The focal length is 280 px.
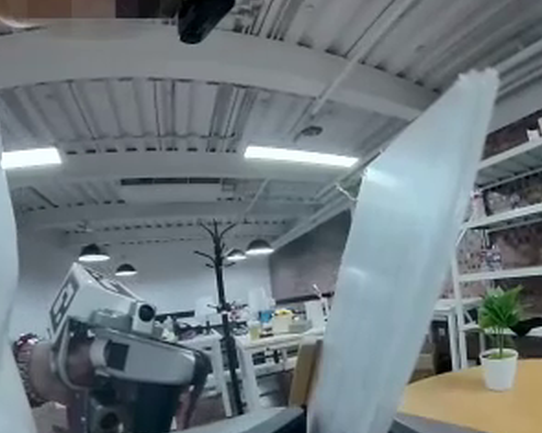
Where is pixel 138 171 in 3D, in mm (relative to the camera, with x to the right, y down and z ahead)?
(-1694, -602, 3604)

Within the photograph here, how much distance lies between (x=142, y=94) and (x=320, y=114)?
1854 mm

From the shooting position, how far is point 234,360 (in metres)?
2.070

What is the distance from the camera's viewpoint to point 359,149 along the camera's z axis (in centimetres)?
392.1

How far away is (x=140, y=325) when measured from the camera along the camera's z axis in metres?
0.263

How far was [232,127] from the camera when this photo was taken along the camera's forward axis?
336.1cm

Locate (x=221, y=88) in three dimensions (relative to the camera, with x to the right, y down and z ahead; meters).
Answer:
(-0.502, -1.226, 2.700)

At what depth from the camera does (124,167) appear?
3.562m

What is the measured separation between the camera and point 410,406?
21.75 inches

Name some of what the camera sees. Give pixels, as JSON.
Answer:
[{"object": "potted plant", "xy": [500, 342]}]

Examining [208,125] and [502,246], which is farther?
[208,125]

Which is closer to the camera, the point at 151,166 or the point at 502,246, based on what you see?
the point at 502,246

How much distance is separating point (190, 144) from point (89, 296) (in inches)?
144.82

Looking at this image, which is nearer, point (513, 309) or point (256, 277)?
point (513, 309)

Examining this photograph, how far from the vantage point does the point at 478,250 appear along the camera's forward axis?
223.1 cm

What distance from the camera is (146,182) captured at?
394.0cm

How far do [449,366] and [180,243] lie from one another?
17.766 feet

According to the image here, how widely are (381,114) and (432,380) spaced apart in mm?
3104
